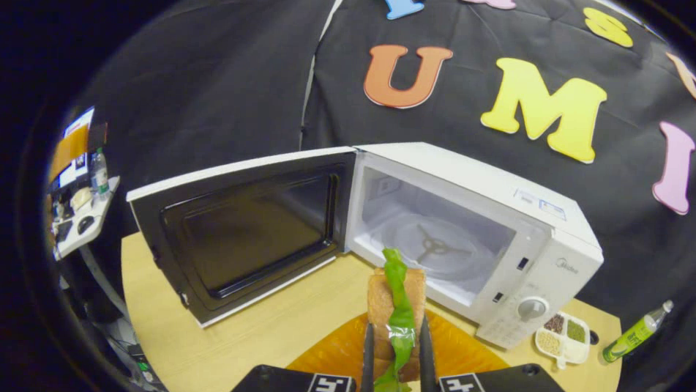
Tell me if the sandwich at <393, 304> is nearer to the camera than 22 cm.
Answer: yes
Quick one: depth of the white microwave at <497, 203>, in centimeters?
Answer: 26.6 cm
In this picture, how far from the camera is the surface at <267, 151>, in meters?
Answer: 0.951 m
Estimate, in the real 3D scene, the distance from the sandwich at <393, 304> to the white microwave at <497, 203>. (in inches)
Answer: 9.5 in
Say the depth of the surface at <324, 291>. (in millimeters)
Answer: 400 mm
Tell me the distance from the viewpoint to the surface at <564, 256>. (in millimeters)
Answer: 178 mm
